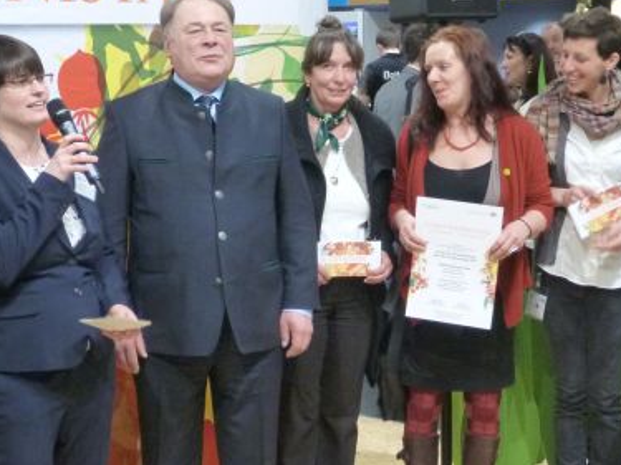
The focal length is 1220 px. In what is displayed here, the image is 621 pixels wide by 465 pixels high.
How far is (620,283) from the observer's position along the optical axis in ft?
11.7

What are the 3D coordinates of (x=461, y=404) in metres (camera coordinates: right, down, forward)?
(0.52, 0.59, 4.20)

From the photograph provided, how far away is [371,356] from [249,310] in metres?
0.78

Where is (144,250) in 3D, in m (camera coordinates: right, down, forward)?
(-0.41, 0.05, 3.04)

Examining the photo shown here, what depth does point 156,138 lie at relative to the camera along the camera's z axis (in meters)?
3.03

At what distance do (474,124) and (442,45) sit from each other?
25cm

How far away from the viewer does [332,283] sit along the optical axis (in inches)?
140

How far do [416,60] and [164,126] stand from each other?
292 centimetres

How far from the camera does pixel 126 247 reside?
3073 mm

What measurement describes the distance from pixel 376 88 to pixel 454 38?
13.0ft

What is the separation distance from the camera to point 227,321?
3.08 meters

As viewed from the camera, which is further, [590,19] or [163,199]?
[590,19]

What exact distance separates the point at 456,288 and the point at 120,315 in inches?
41.9

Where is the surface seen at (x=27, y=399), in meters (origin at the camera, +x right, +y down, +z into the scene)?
(-0.62, 0.36, 2.68)

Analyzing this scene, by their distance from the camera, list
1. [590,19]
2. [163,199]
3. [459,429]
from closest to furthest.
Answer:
1. [163,199]
2. [590,19]
3. [459,429]

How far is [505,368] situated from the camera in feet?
12.0

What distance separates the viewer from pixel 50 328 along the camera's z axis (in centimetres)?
269

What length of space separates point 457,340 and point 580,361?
0.40 m

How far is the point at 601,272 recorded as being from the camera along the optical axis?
3.57 metres

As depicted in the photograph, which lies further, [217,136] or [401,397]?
[401,397]

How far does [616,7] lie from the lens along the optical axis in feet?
33.5

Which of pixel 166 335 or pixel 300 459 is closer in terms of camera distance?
pixel 166 335

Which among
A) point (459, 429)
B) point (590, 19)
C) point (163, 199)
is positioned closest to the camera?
point (163, 199)
